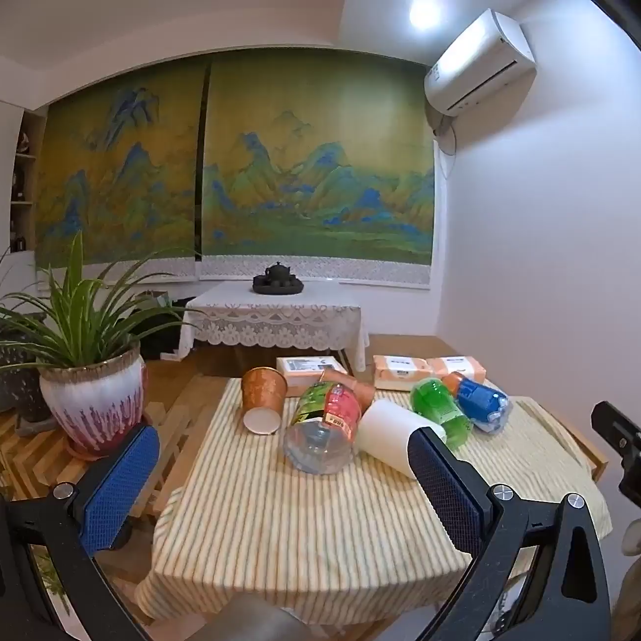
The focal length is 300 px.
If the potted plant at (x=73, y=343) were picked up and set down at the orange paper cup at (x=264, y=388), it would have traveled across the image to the right.
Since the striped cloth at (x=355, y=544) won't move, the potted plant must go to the right in the image to meet it.
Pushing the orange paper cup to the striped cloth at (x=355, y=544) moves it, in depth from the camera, closer
